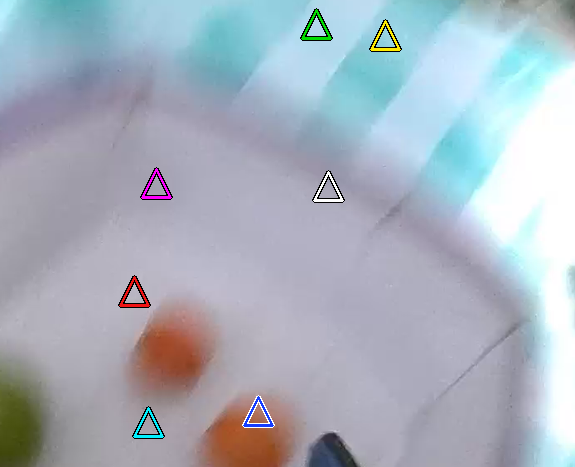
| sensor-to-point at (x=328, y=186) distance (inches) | 11 |
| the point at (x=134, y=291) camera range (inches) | 12 |
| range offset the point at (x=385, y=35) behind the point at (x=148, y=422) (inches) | 8 |
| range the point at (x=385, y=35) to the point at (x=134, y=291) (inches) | 14 |
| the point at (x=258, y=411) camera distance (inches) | 10 |
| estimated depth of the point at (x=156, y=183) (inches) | 13 |
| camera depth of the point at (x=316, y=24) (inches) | 19 |
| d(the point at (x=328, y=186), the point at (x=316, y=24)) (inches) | 10 |
